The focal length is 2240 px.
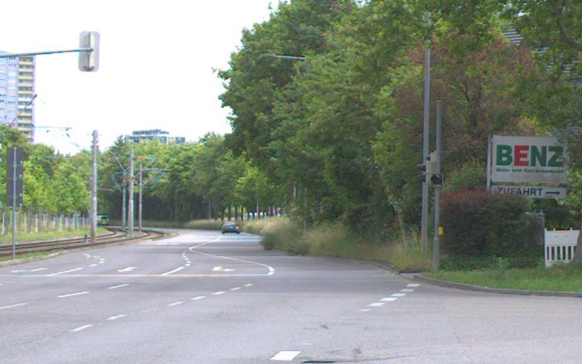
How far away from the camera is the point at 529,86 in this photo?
5400 cm

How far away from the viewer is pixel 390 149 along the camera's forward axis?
226 ft

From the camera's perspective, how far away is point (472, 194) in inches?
2296

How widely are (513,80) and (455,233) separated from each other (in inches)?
354

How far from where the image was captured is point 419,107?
212 feet

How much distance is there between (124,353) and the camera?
81.0ft

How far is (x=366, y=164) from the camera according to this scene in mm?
78752

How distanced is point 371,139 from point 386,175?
373cm

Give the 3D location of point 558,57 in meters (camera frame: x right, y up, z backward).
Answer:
(6.45, 2.99, -54.11)

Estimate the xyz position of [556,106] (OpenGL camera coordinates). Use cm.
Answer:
(645, 183, -5425)

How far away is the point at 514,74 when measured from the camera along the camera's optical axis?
6311cm

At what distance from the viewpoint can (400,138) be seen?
6525cm

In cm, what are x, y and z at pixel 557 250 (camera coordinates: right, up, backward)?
(693, -176, -5818)

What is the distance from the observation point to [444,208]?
62.3 meters
